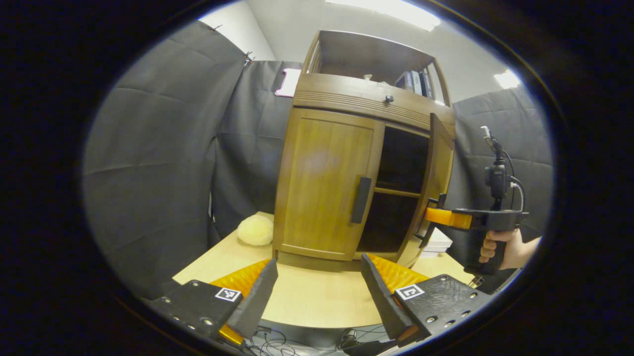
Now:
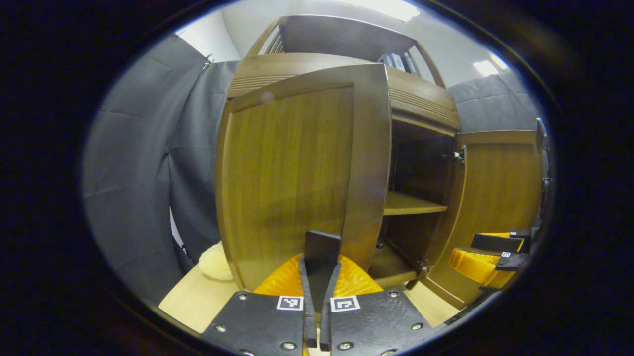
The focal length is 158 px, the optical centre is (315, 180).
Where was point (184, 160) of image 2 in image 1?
[230, 144]
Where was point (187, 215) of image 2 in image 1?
[225, 191]
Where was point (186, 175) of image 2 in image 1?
[230, 157]
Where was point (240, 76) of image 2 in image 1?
[300, 89]
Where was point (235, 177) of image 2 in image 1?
[295, 157]
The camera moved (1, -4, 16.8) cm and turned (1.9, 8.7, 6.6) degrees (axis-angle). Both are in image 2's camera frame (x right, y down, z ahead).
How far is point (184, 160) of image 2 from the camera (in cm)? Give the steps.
In image 1: (230, 144)
Lens distortion: too large to triangulate
Estimated depth ≈ 63.7 cm
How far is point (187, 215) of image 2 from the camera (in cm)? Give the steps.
In image 1: (225, 191)
Lens distortion: too large to triangulate
Estimated depth ≈ 66.5 cm
